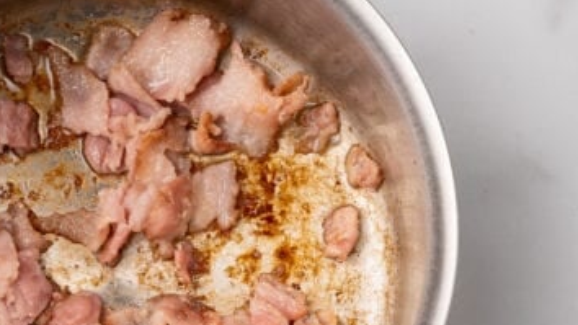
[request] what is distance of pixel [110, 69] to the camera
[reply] 808 millimeters
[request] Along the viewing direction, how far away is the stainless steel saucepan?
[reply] 763 millimeters
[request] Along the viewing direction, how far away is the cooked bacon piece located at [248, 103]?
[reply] 801 millimeters
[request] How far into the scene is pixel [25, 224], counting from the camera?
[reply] 795 millimeters
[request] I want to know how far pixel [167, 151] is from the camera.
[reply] 802 millimeters
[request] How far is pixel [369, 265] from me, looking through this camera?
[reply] 804 millimeters
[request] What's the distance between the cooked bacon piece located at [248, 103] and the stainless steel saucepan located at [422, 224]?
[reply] 81 millimeters
